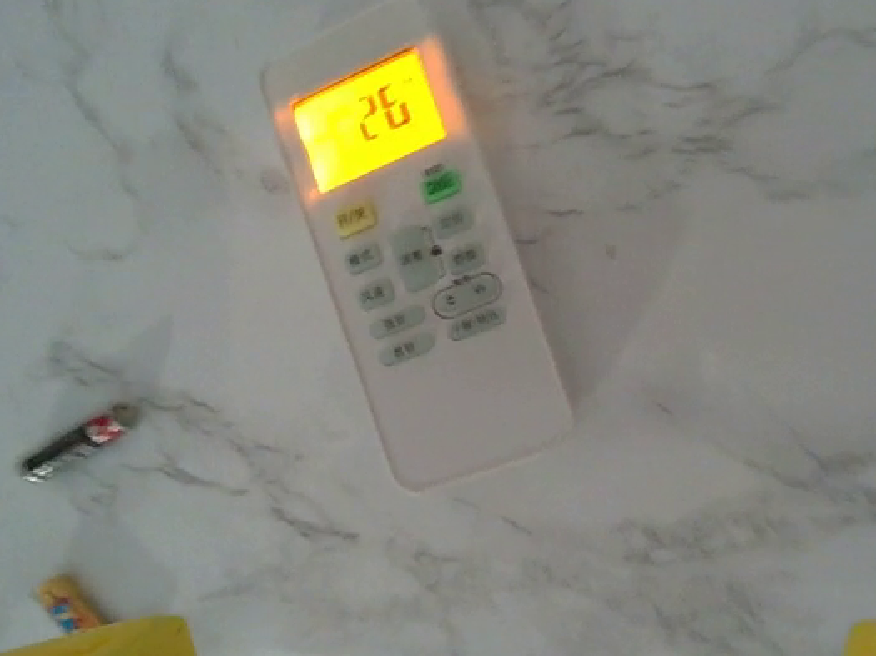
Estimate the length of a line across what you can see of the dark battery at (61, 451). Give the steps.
Physical size: about 4.6 cm
Opposite edges: (20, 474), (139, 409)
Apparent size = sqrt((139 - 20)^2 + (474 - 409)^2) = 136 px
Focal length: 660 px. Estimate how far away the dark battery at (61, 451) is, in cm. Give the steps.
Distance from the camera = focal length * physical size / apparent size = 660 * 4.6 / 136 = 22.3 cm
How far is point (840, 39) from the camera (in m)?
0.170
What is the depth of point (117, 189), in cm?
21.4
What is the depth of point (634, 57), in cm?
18.0
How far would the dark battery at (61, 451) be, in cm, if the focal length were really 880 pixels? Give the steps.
Distance from the camera = focal length * physical size / apparent size = 880 * 4.6 / 136 = 29.8 cm
